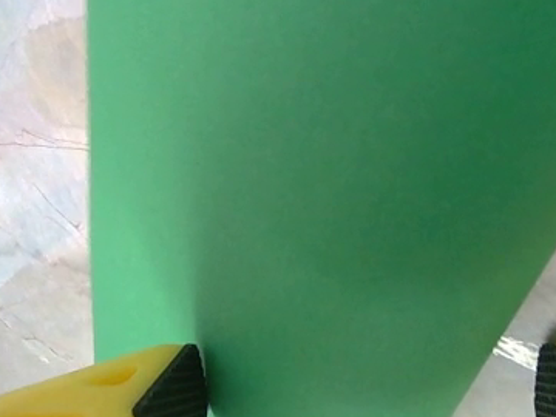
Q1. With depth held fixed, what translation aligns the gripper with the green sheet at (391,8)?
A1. 0.2 cm to the right / 5.6 cm up.

